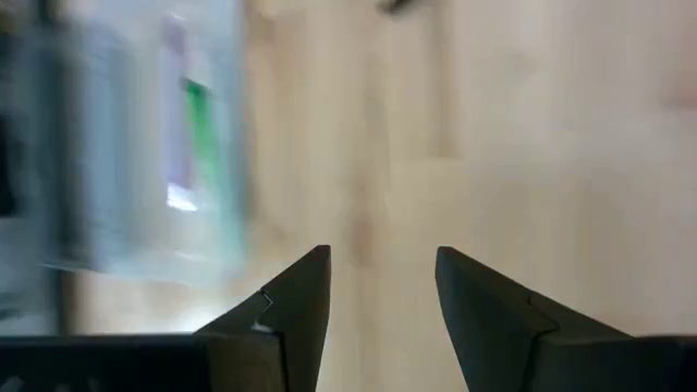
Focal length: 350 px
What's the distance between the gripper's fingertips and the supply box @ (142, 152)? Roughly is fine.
28 centimetres
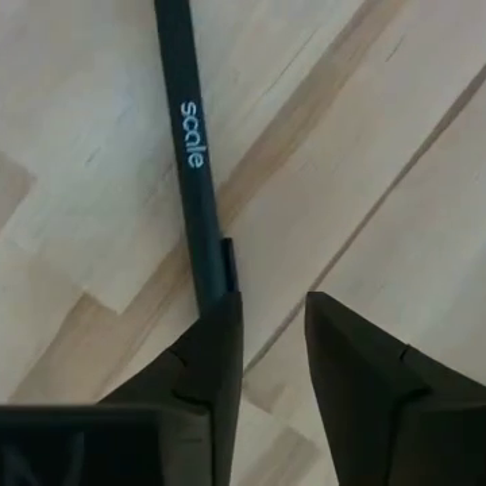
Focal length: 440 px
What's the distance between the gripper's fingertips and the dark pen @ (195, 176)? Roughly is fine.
5 centimetres
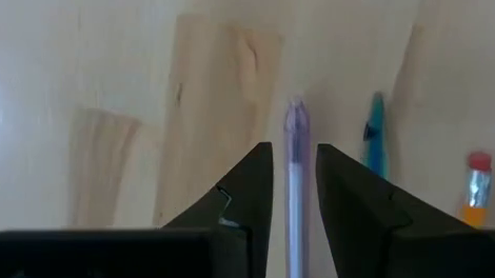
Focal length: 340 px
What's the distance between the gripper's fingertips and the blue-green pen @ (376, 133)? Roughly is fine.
5 centimetres
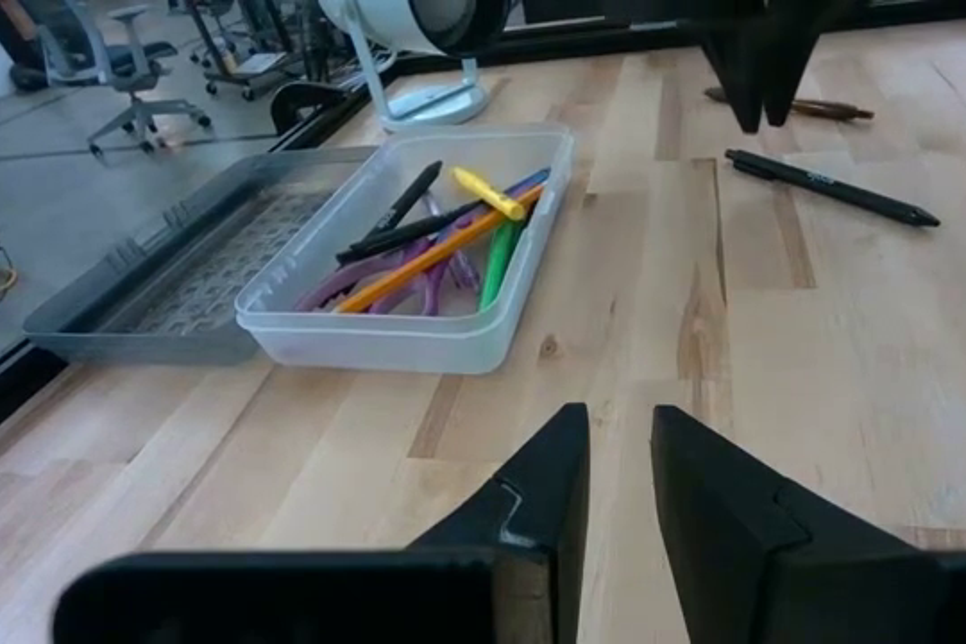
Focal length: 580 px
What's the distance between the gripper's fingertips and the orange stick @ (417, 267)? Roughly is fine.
21 centimetres
